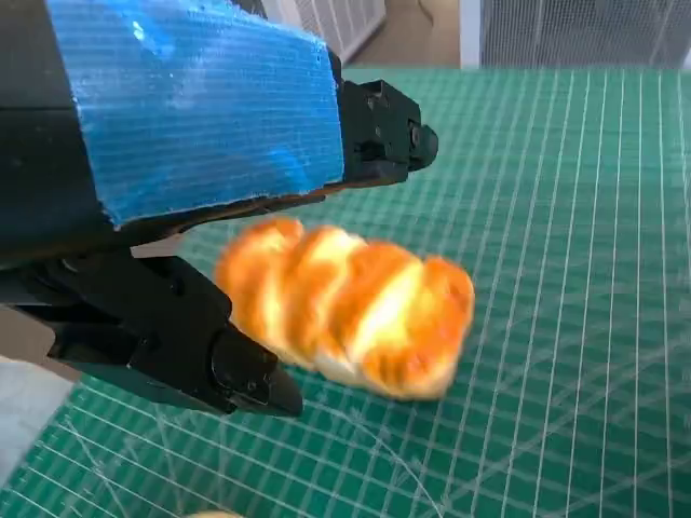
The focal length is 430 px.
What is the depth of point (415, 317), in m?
0.151
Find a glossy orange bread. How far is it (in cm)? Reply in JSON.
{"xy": [351, 308], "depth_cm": 15.5}
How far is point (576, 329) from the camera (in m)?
0.173
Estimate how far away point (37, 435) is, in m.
0.202
